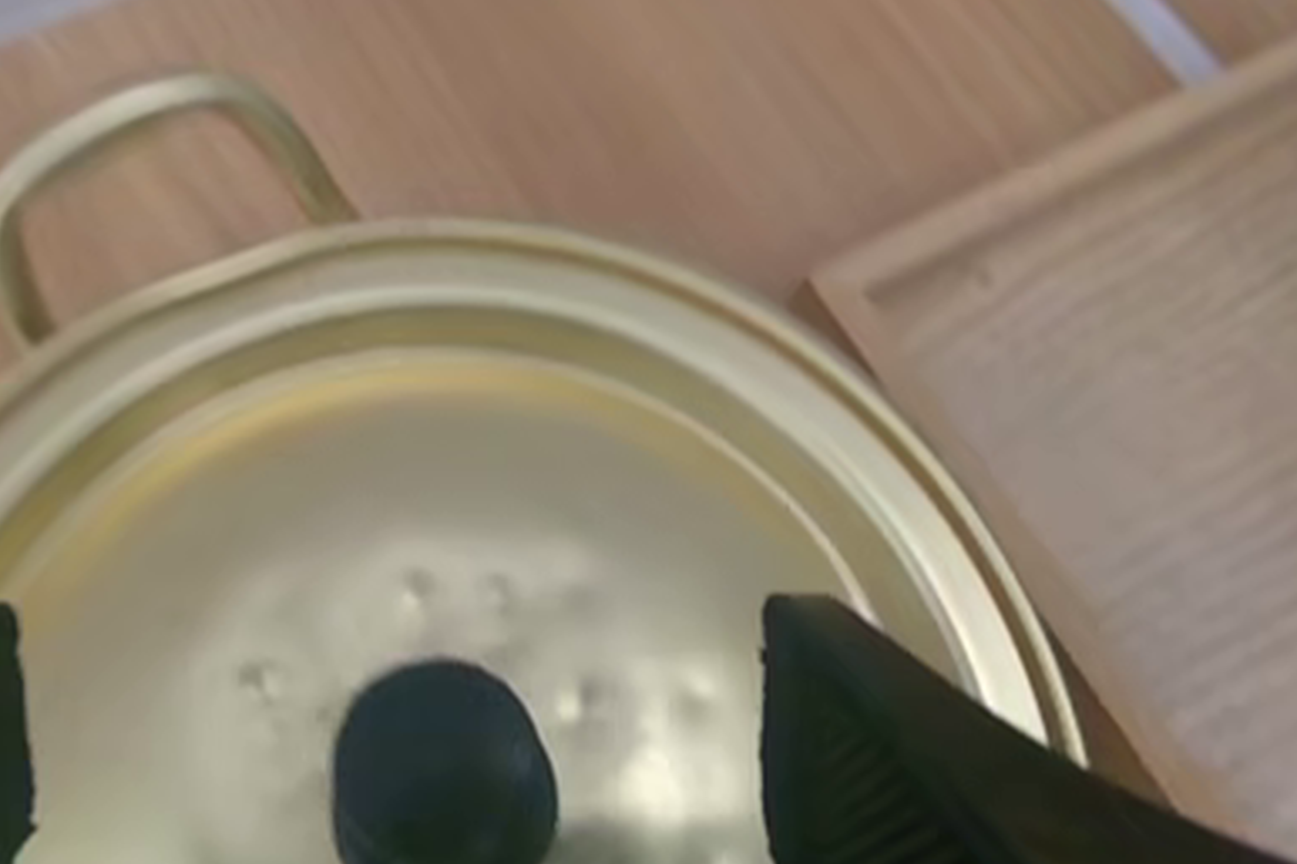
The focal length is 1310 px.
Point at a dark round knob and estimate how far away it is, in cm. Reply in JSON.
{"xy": [445, 801], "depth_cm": 14.4}
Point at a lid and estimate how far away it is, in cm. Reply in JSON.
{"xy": [354, 455], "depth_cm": 18.9}
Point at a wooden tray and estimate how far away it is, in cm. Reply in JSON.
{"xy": [1241, 361], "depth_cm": 27.3}
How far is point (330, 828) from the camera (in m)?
0.163
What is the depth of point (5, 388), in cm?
18.4
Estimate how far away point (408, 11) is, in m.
0.313
